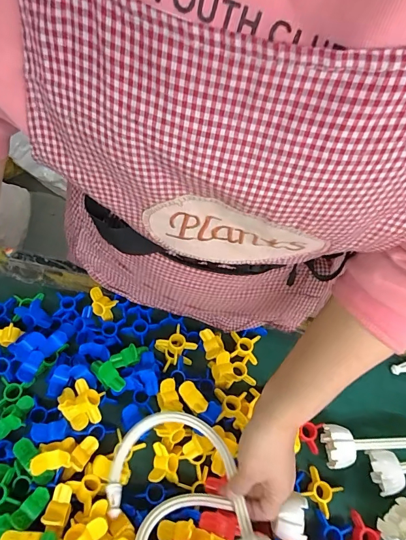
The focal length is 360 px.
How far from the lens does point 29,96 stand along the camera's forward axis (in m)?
0.202

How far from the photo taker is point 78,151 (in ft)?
0.707

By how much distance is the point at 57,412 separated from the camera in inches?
17.14

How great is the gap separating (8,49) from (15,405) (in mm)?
384

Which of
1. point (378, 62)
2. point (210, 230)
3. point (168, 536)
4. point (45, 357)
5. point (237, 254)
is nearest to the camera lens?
point (378, 62)

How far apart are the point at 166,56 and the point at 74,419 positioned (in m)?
0.406

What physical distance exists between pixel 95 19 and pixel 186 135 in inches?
2.42

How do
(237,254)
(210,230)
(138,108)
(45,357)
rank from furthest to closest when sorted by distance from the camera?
1. (45,357)
2. (237,254)
3. (210,230)
4. (138,108)

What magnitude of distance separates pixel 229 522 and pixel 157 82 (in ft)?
1.369

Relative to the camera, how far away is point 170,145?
18.6 centimetres

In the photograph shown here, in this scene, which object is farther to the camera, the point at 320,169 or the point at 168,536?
the point at 168,536

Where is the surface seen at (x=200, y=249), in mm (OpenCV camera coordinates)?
(-3, -16, 296)

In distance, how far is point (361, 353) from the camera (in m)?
0.307

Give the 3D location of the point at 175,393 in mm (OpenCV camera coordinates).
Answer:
(-35, 158, 457)

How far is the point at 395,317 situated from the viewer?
286 millimetres

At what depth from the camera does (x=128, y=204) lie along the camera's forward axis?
25.2 centimetres

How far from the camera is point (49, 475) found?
39.2 cm

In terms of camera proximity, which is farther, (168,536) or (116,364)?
(116,364)

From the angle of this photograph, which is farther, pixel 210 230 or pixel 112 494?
pixel 112 494

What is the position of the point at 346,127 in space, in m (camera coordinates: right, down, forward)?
(0.062, -0.062, 0.166)

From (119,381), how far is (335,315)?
272mm

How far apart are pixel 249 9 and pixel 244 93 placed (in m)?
0.033

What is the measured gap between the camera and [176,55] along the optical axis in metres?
0.160
